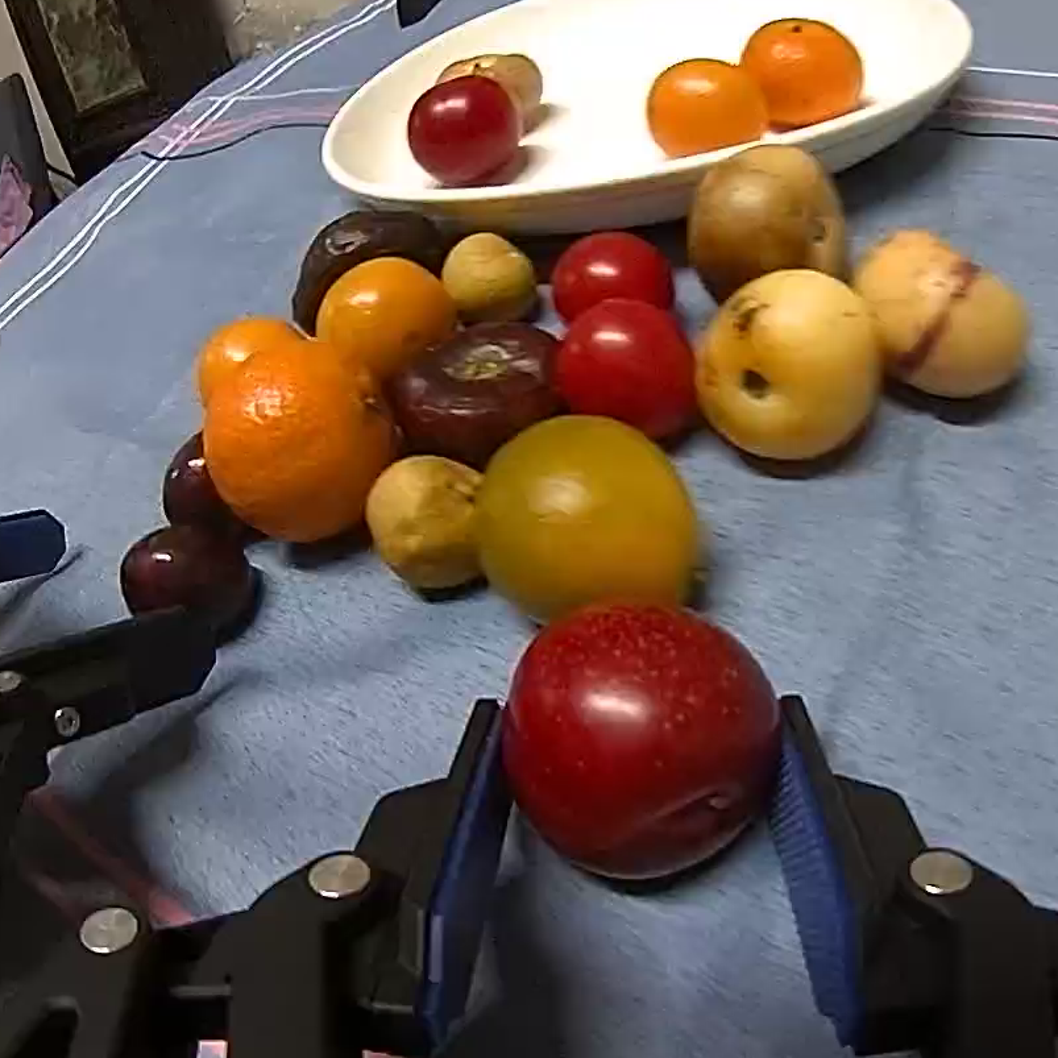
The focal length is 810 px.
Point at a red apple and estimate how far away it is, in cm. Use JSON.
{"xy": [643, 723], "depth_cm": 9.8}
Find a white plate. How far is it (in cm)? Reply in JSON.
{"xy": [600, 40], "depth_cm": 35.2}
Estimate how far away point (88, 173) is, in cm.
152.4
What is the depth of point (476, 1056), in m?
0.096
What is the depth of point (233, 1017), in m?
0.053
